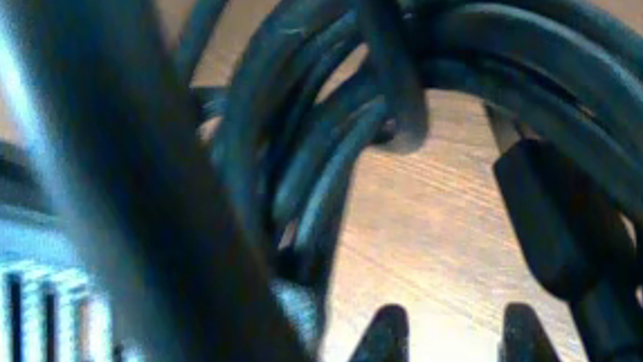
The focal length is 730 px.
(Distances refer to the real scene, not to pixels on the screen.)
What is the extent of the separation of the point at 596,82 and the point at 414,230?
0.257 metres

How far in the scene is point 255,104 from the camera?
118 mm

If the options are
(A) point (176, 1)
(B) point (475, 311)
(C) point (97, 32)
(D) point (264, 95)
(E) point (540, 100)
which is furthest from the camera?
(A) point (176, 1)

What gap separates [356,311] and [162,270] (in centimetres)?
32.2

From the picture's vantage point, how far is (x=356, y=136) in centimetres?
11.7

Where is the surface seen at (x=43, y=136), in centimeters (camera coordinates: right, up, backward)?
(-1.5, 0.3, -4.3)

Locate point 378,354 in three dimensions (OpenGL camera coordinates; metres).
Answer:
(0.007, -0.018, -0.081)

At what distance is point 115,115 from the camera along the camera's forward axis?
43mm

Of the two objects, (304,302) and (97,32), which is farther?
(304,302)

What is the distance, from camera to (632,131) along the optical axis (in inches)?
3.45

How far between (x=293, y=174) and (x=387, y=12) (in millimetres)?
36

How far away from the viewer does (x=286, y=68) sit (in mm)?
114

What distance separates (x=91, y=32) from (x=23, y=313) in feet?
0.294

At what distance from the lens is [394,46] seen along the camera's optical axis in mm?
101

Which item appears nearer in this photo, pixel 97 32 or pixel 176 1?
pixel 97 32

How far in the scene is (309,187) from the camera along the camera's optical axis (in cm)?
12.4

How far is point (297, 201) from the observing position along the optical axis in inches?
4.93

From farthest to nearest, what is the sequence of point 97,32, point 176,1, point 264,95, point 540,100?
point 176,1
point 264,95
point 540,100
point 97,32

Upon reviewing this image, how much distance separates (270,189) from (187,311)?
8.0cm

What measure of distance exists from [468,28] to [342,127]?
0.028m

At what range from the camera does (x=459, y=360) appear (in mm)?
298

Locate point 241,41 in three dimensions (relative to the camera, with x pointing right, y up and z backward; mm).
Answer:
(-59, 107, -571)

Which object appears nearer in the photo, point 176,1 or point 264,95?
point 264,95
